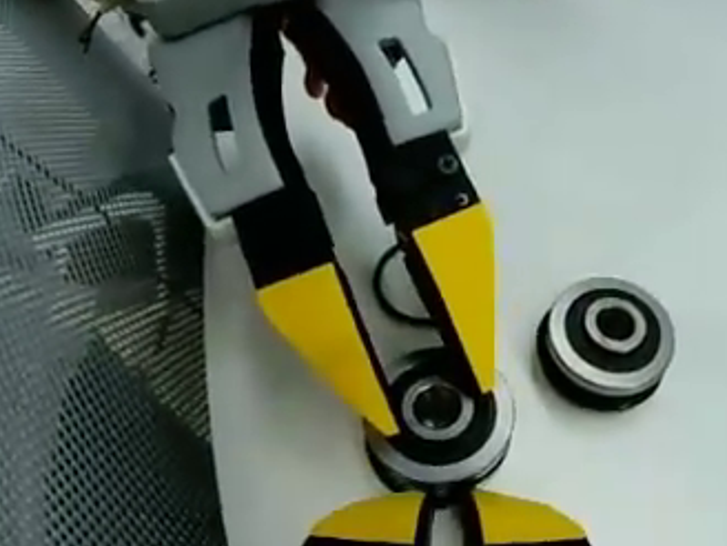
Q1. How much further from the lens than the surface at <497, 511> is the surface at <211, 214>? A rough figure will do.
A1. 0.03 m behind.

Q2. what is distance of the surface at <377, 413> to the camera
A rough figure will do.
A2. About 0.12 m from the camera.

Q3. Give me the range from the camera to the surface at <224, 92>. A rough figure will do.
A3. Looks like 0.12 m.

Q4. Does the surface at <242, 274> or the surface at <683, 498> sit farther from the camera?
A4. The surface at <242, 274>.

Q5. What's the distance from my viewpoint to the surface at <643, 362>? A rough figure will do.
A5. Looks like 0.12 m.

Q6. How far is the surface at <224, 92> located from the surface at <377, 413>? A rough figure will do.
A6. Roughly 0.10 m.

Q7. what's the real distance the surface at <497, 511> to the surface at <242, 274>
A rough figure will do.
A7. They're about 0.14 m apart.

